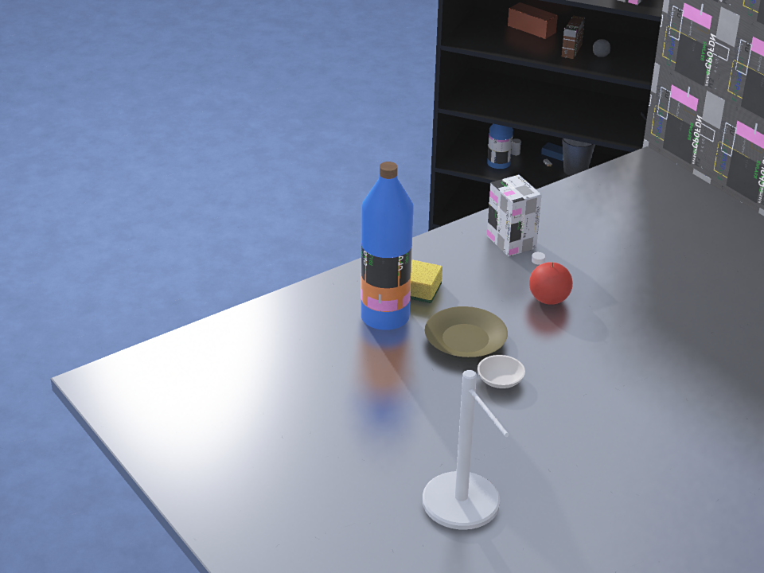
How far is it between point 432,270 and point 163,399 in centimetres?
55.9

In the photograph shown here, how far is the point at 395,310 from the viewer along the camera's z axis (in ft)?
8.227

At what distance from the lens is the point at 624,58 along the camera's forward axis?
345.1 centimetres

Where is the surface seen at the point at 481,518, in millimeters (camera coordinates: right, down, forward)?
(148, 347, 2134)

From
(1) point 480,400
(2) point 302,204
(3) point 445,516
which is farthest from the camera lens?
(2) point 302,204

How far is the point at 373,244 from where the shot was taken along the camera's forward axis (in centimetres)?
243.0

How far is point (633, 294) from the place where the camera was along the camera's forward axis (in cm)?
262.9

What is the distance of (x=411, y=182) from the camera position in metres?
4.320

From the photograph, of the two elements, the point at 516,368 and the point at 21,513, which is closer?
the point at 516,368

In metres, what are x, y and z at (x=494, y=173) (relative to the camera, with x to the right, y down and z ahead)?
(0.290, -0.293, 3.679)

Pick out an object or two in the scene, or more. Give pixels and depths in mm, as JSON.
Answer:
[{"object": "bottle", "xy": [386, 252], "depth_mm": 2431}, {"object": "box", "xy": [513, 215], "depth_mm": 2667}]

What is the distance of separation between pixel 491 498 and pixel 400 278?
1.551ft

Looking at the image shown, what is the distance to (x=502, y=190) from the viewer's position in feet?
8.796

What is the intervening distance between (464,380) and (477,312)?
1.734 feet

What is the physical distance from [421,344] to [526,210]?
364 millimetres

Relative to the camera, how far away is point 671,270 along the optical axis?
2692mm

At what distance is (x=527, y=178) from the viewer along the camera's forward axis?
3.660 m

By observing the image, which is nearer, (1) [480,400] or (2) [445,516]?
(1) [480,400]
